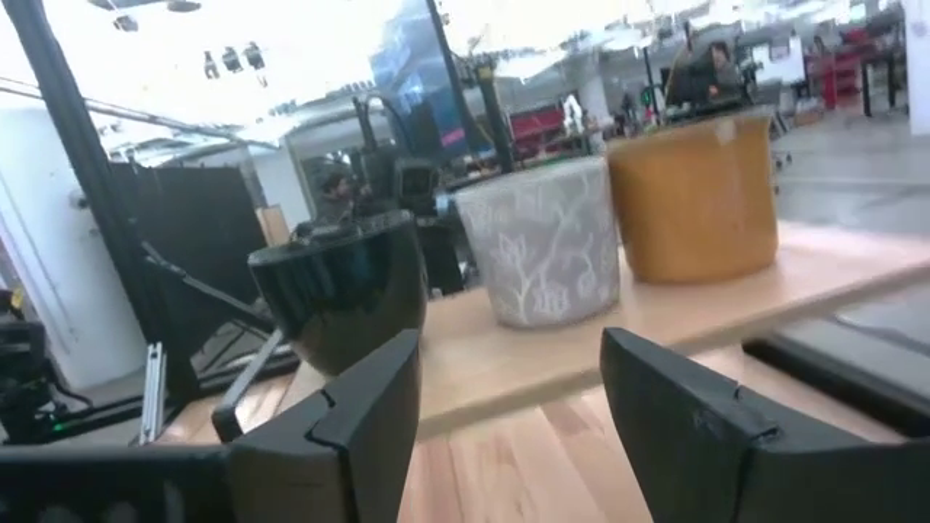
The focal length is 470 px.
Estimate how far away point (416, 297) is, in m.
0.31
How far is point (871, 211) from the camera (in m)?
2.84
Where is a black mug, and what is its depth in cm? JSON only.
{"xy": [340, 281], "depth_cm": 27.1}
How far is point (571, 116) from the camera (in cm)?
418.8
